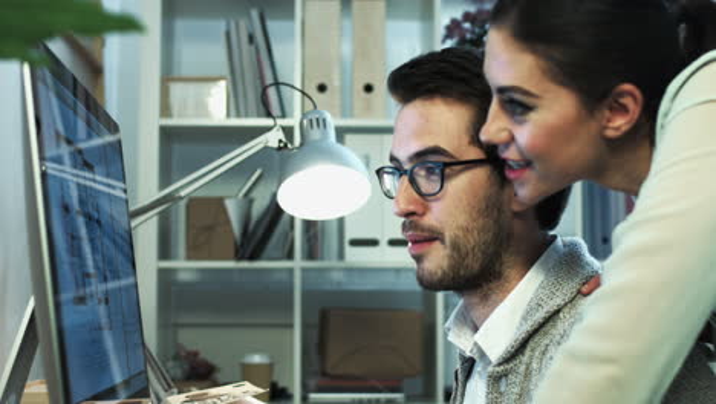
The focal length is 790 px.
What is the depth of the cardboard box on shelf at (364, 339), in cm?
265.8
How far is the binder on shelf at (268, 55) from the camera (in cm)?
274.0
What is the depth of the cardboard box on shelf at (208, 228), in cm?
269.3
